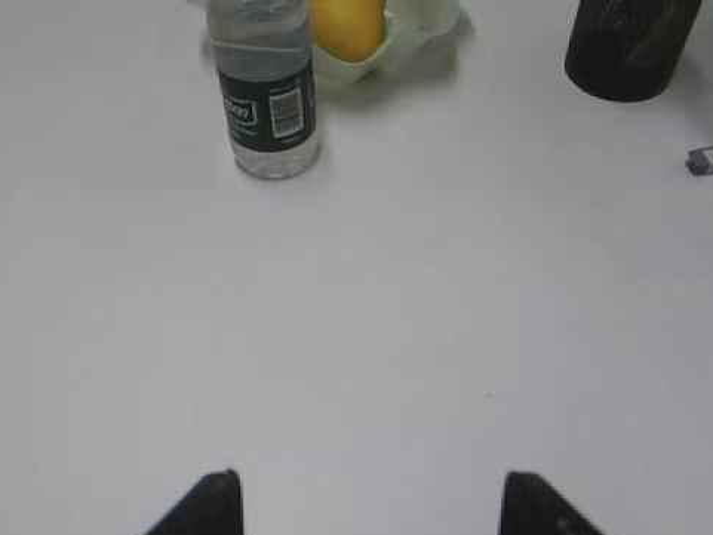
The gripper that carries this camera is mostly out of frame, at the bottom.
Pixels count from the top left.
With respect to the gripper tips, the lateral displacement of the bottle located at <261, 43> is 5.6 centimeters left.
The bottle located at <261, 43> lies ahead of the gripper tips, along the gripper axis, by 32.2 centimeters.
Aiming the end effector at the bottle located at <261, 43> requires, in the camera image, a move up.
